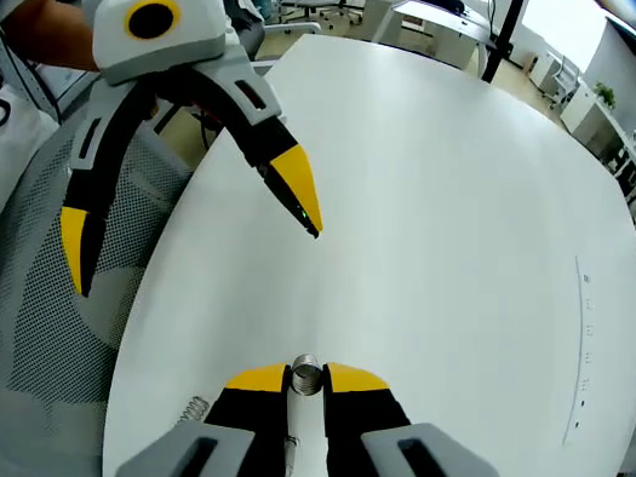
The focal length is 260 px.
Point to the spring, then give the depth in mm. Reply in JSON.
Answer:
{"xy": [304, 365], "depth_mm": 110}

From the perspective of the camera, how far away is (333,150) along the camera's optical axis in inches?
11.61

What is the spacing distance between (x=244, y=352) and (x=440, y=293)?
0.188 metres

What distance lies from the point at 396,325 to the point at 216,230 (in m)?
0.194

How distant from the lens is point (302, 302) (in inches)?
8.54

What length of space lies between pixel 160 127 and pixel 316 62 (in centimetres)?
146.8

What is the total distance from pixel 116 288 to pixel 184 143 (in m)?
1.465

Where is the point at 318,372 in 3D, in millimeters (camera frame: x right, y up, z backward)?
(0, -62, -108)

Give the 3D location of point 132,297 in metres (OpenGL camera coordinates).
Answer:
(-0.208, -0.065, -0.228)

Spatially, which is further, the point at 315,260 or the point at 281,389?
the point at 315,260

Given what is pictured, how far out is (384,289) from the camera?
0.224 meters

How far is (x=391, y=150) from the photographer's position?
11.86 inches

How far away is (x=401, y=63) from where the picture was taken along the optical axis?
428 mm

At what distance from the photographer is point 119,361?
0.578ft

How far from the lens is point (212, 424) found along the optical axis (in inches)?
2.17

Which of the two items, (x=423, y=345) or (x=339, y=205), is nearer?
(x=423, y=345)

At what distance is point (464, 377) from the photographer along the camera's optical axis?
18.8 centimetres

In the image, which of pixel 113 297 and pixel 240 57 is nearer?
pixel 240 57
